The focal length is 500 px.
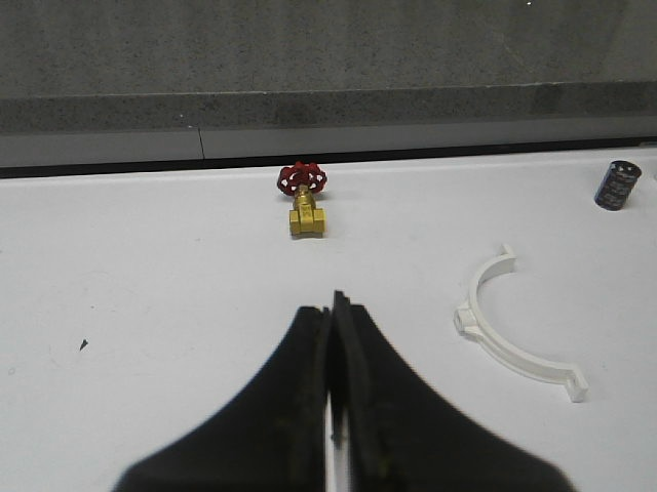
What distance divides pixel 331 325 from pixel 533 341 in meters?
0.34

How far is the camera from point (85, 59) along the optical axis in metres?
0.55

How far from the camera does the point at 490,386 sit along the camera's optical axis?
1.253 ft

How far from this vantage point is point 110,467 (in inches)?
13.01

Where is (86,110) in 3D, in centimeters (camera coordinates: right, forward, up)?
(-24.1, 50.5, 11.3)

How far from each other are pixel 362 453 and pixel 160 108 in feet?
1.65

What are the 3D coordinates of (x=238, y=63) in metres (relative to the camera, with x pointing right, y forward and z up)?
(-0.101, 0.561, 0.178)

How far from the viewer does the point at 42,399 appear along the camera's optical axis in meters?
0.36

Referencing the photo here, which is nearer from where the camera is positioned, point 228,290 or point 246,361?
point 246,361

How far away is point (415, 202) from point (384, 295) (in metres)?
0.14

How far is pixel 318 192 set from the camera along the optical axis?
0.55 metres

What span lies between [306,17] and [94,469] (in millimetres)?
532

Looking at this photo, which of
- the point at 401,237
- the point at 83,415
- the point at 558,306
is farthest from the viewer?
the point at 401,237

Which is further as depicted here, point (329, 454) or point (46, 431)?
point (46, 431)

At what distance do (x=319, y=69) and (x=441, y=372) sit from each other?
13.56 inches

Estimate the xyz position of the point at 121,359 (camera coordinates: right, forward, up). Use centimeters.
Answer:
(-16.0, 39.0, -10.5)

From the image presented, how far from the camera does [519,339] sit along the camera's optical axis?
0.41m

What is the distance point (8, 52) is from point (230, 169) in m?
0.27

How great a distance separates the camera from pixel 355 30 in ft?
2.09

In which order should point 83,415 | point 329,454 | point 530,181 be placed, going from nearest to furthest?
point 329,454 < point 83,415 < point 530,181

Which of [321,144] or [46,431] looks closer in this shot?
[46,431]

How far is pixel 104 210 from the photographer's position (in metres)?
0.52

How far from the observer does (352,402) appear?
0.263ft
